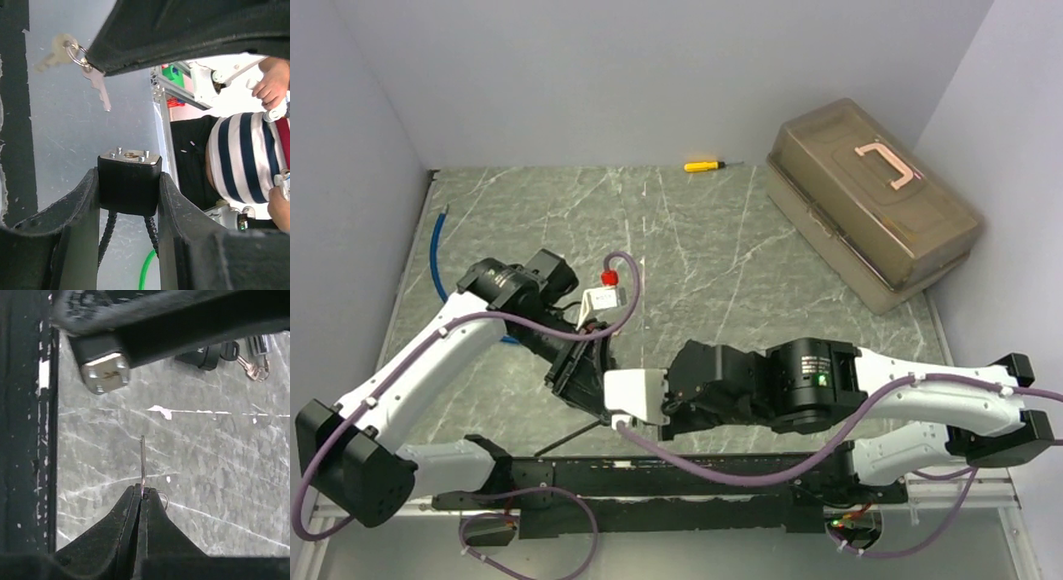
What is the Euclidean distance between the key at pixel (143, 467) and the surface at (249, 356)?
About 0.201 meters, straight-line.

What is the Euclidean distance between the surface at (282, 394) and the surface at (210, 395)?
About 0.112 meters, straight-line.

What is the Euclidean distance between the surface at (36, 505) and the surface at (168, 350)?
About 0.300 meters, straight-line.

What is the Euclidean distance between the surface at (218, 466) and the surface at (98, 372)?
About 0.358 meters, straight-line.

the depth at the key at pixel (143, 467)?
It's roughly 0.433 meters from the lens.

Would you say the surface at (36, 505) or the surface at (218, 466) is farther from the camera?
I'd go with the surface at (218, 466).

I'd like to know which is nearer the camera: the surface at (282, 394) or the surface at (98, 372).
That would be the surface at (98, 372).

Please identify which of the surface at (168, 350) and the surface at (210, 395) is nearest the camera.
The surface at (168, 350) is closest.

